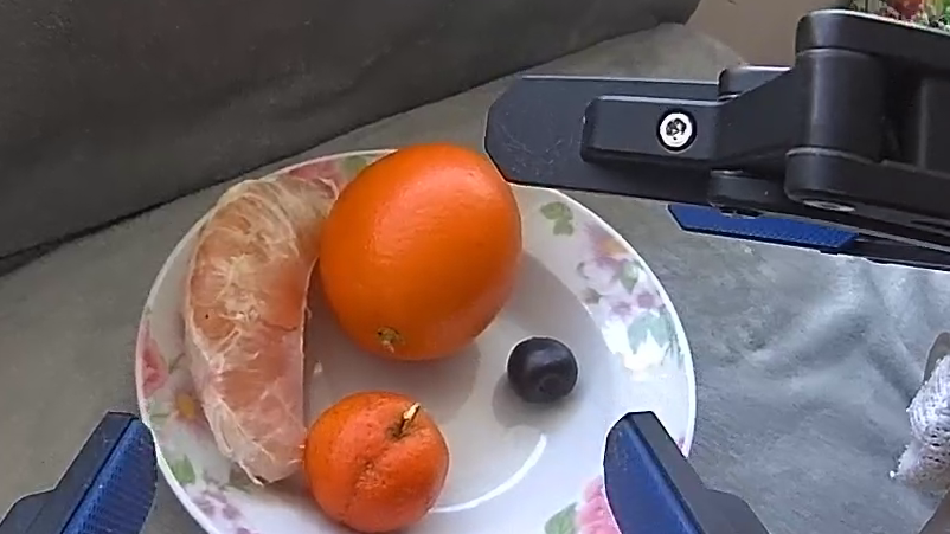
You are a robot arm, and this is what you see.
Would rotating the camera to the right push the peeled pomelo segment further from the centre of view? -> yes
If the large orange fruit located at <417, 262> had been mistakenly moved to exactly where the peeled pomelo segment is, which way would it need to go back in the image, right or left? -> right
